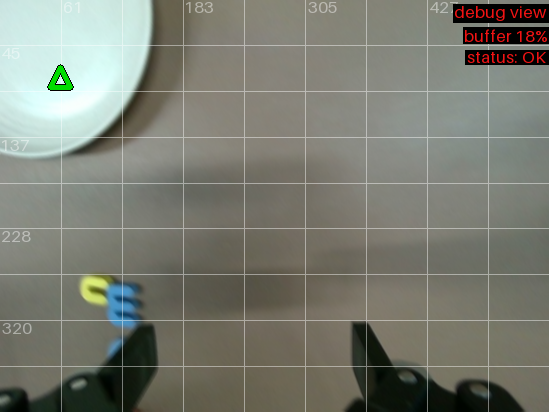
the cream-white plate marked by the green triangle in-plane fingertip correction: left 157 millimetres, then up 149 millimetres
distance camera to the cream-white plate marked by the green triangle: 257 millimetres
